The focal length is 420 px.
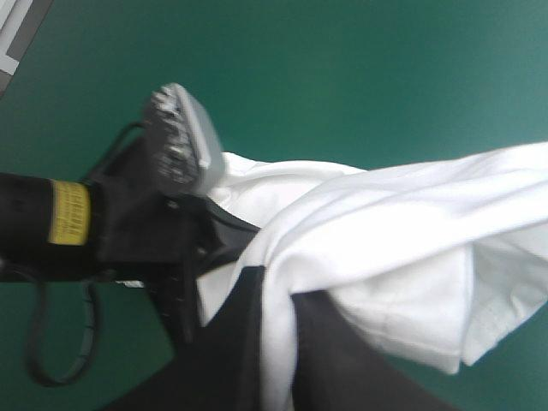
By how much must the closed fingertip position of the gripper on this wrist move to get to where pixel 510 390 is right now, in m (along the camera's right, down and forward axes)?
(0.148, 0.097, 0.145)

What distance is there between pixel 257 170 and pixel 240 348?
0.31 meters

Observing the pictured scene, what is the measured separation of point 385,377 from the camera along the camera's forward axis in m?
0.07

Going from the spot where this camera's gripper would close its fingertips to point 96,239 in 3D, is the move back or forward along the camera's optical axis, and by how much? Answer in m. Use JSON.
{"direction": "forward", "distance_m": 0.111}

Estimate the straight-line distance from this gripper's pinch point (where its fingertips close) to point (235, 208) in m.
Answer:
0.26

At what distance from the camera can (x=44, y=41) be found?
0.66 meters

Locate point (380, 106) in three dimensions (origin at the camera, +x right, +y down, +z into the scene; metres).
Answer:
(0.094, -0.070, 0.373)

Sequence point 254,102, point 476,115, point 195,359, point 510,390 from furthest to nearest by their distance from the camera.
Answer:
point 254,102 → point 476,115 → point 510,390 → point 195,359

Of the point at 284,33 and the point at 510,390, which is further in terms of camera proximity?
the point at 284,33

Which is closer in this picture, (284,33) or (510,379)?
(510,379)

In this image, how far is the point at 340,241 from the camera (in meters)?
0.10

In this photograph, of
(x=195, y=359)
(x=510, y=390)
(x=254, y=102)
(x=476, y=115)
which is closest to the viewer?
(x=195, y=359)

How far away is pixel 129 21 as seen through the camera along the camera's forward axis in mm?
579

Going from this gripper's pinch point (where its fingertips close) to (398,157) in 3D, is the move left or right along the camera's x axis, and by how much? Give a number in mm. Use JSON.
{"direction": "right", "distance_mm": 102}

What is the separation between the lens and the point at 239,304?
0.10 metres

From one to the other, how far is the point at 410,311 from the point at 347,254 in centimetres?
2.4

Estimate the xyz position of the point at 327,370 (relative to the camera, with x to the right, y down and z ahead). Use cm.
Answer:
(0.9, 3.1, 7.1)

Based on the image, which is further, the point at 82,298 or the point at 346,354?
the point at 82,298

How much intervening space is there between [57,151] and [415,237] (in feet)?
1.83

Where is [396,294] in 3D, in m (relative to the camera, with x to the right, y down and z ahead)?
(0.031, 0.028, 0.108)

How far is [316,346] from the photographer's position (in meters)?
0.08

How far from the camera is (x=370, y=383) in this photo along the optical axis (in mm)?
67

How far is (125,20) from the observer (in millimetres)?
585

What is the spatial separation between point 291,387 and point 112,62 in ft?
1.84

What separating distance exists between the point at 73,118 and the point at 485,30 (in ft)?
1.61

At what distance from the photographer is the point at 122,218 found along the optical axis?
0.760 ft

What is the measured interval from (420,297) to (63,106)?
59.1 centimetres
